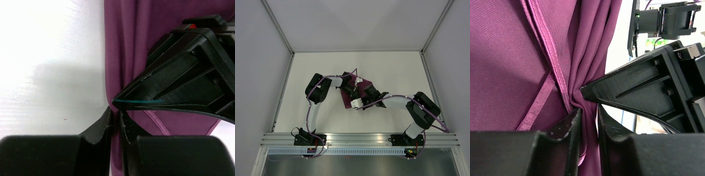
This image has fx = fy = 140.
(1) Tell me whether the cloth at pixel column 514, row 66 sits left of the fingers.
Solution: yep
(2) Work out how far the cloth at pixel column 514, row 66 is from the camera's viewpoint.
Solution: That's 8.0 cm.
